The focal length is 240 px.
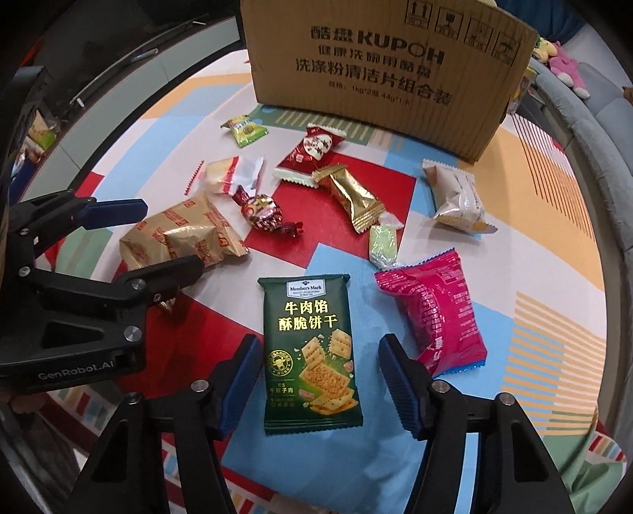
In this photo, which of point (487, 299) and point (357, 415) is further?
point (487, 299)

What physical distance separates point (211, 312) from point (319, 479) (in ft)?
0.395

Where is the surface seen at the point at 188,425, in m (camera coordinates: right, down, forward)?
(-0.038, 0.045, 0.053)

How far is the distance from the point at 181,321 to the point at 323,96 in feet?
0.716

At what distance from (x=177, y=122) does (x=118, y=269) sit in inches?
7.84

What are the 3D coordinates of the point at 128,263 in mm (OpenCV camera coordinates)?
(-124, -6, 122)

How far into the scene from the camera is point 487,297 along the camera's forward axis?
13.8 centimetres

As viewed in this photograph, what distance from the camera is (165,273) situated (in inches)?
3.98

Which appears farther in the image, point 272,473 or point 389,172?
point 389,172

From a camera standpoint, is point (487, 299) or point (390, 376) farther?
point (487, 299)

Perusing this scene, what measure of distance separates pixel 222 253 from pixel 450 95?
20.3 cm

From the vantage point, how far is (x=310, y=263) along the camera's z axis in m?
0.149

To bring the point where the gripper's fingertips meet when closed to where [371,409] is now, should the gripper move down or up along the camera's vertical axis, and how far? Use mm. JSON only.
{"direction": "down", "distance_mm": 39}

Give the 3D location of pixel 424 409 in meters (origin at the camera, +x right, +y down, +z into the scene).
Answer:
(0.033, 0.044, 0.064)

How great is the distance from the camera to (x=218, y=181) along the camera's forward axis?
0.162 metres

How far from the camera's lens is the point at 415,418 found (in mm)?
63

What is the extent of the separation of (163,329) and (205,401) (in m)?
0.095

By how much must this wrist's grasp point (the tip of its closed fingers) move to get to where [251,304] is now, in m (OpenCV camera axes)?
(-0.042, -0.017, 0.012)

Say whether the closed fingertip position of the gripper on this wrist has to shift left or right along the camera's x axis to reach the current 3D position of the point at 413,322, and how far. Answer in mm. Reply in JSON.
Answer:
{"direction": "right", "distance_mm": 49}

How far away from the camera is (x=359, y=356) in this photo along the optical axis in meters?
0.128

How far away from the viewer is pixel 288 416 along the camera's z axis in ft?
0.360

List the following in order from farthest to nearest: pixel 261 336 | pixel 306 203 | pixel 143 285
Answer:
1. pixel 306 203
2. pixel 261 336
3. pixel 143 285

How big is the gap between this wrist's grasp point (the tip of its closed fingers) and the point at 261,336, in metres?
0.035

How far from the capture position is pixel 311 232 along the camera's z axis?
157mm

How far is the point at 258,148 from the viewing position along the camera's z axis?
19.1 centimetres

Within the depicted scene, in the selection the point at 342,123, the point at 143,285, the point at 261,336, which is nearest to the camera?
the point at 143,285

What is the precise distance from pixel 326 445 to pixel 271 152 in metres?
0.216
